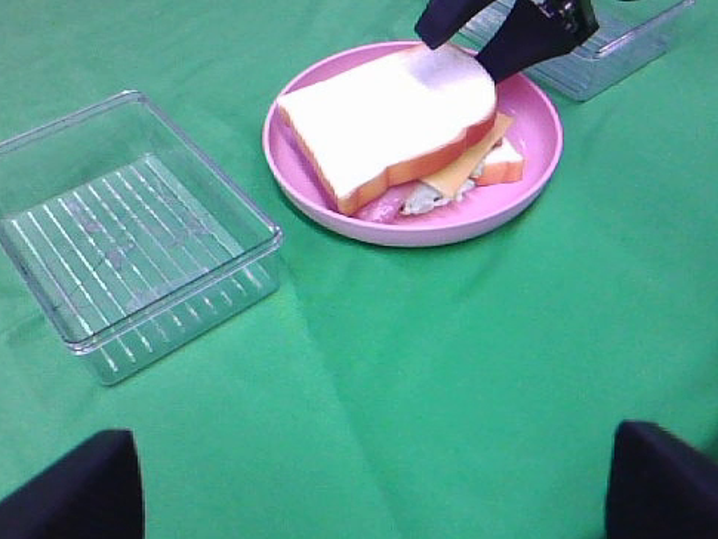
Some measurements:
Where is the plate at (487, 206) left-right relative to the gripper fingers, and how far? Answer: 0.085 m right
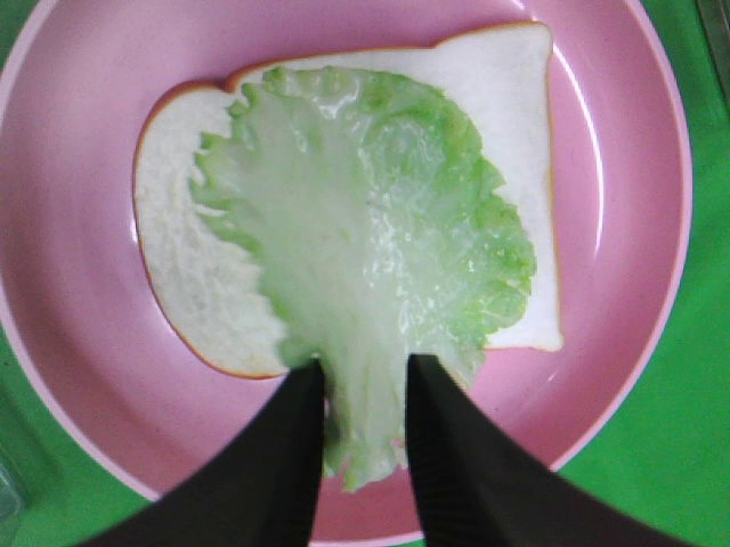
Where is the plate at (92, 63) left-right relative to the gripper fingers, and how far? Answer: 0.075 m left
